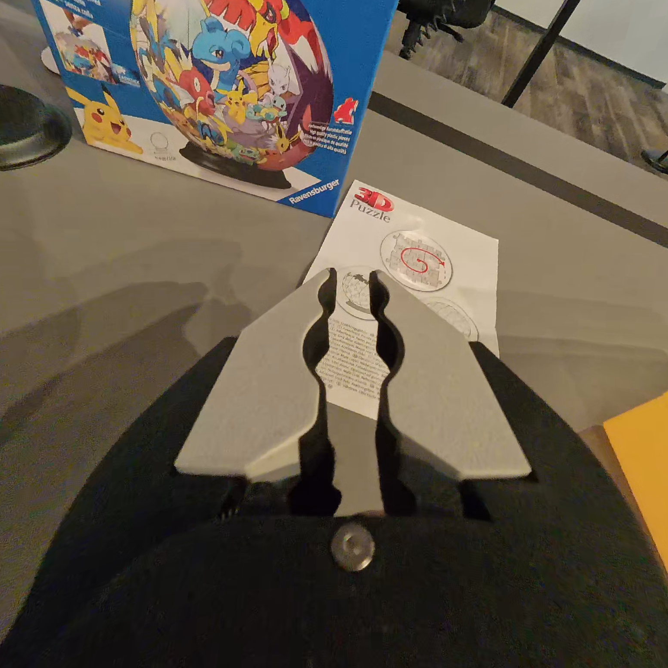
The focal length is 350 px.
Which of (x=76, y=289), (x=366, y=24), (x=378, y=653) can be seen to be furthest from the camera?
(x=76, y=289)

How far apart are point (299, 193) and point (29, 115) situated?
193mm

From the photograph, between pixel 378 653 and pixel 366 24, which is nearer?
pixel 378 653

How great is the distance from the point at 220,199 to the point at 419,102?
12.49 inches

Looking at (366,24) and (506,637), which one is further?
(366,24)

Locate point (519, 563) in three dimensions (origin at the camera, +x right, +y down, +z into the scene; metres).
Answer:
(0.026, 0.031, 0.050)

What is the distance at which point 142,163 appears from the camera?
26.4 cm

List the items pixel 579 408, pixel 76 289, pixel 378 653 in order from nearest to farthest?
pixel 378 653 → pixel 76 289 → pixel 579 408

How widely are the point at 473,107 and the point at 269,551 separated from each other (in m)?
0.568

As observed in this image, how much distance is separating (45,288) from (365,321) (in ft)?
0.622

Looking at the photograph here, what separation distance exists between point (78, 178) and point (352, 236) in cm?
19.8

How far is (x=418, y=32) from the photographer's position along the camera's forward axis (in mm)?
1293

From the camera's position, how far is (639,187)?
448 mm

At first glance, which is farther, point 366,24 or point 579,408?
point 579,408

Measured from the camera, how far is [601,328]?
0.955ft

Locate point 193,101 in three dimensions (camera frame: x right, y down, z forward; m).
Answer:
(-0.090, -0.152, 0.217)

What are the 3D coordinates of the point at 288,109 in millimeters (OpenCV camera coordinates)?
(-28, -144, 211)

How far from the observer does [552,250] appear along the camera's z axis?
33.0 cm

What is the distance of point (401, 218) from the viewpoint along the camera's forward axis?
0.301 meters

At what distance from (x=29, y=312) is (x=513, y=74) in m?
3.347

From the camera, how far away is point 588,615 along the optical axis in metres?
0.045

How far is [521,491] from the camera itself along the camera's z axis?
0.202 feet

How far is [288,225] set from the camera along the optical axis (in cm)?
26.8
